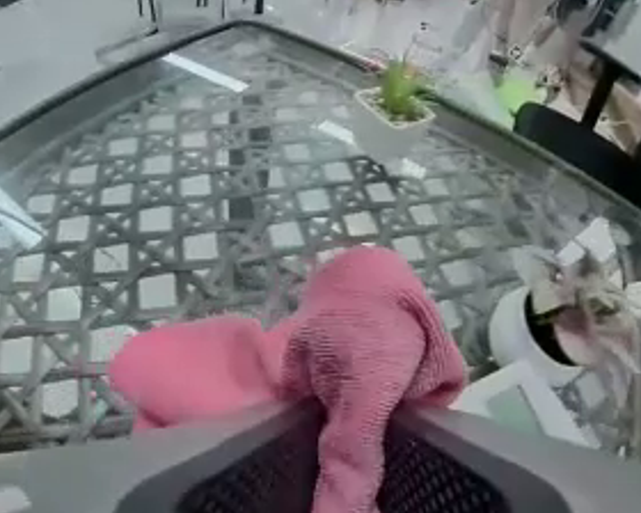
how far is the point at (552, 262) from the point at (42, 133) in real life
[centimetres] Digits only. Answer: 39.5
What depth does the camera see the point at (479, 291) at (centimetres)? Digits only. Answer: 23.9
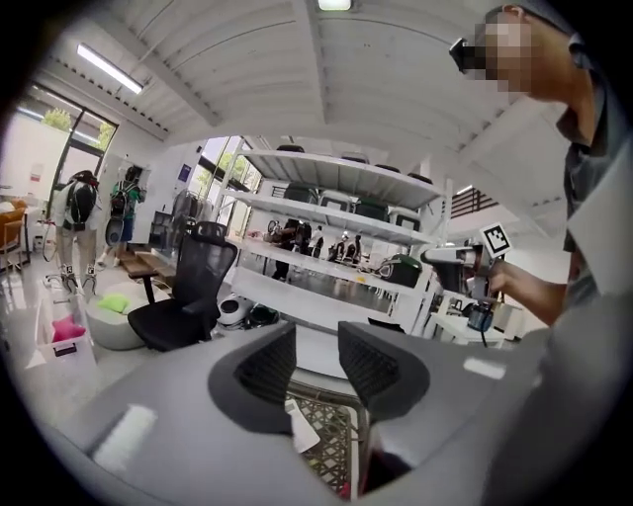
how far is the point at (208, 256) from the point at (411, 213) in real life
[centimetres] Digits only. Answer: 172.5
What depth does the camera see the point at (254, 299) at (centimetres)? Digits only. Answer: 111.5
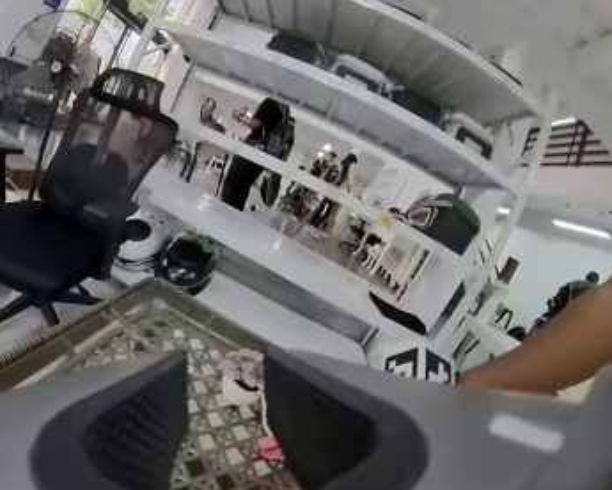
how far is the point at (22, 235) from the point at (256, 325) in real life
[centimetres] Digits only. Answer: 120.7
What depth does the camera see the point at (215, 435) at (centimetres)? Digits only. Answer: 31.6
